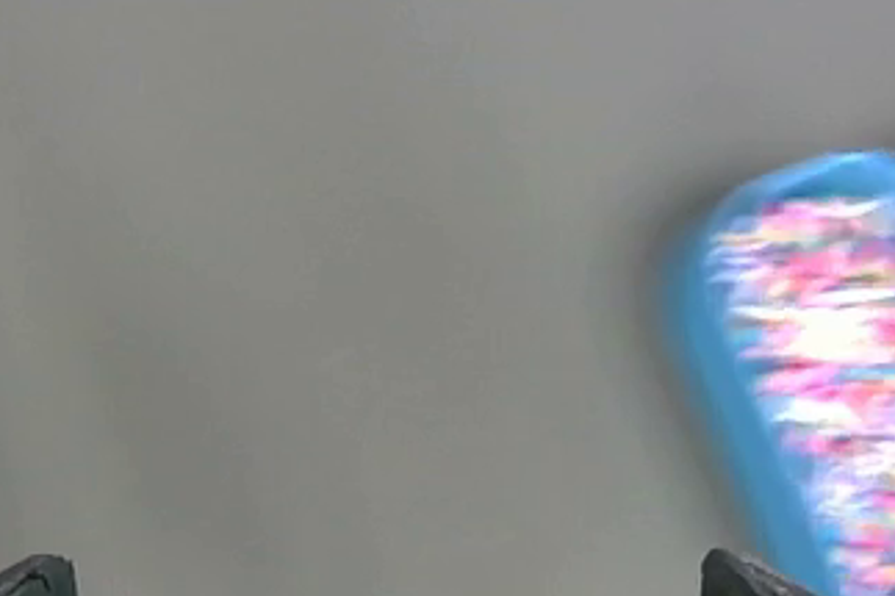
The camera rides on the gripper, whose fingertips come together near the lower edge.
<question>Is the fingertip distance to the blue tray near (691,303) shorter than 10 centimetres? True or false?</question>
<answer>false</answer>
